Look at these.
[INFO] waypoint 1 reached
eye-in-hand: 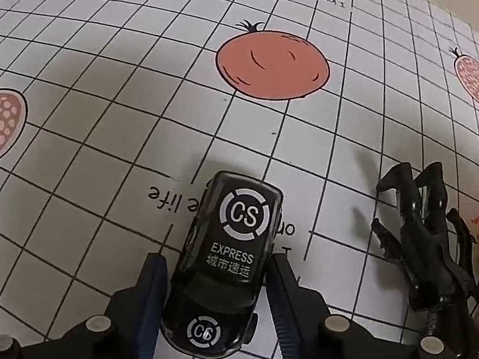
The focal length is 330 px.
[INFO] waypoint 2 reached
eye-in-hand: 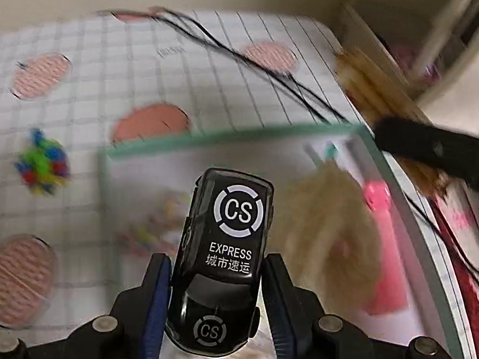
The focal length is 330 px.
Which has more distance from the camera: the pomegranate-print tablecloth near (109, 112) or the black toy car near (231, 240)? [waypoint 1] The farther one is the pomegranate-print tablecloth.
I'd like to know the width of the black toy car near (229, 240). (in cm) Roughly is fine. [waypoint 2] 3 cm wide.
